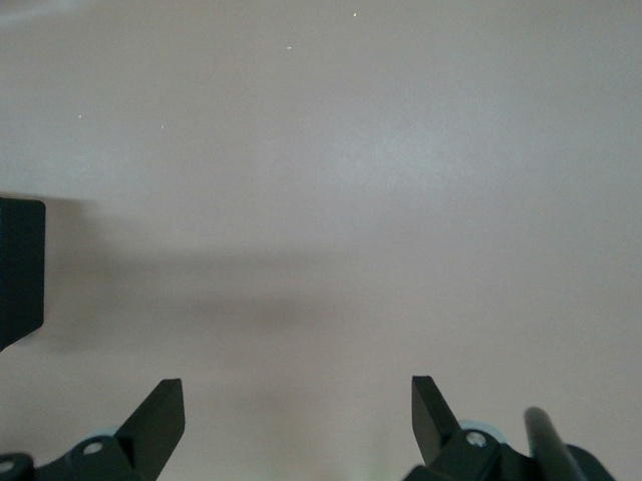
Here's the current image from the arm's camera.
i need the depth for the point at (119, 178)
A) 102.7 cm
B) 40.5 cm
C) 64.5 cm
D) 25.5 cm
C
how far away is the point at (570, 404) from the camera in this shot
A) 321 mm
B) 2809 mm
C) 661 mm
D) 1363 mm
C
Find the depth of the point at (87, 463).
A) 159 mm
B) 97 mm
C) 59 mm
B
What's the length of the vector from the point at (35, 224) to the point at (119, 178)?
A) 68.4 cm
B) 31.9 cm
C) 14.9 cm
C
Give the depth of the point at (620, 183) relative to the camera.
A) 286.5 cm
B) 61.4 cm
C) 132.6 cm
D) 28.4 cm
B
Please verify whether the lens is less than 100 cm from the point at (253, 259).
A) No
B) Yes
B
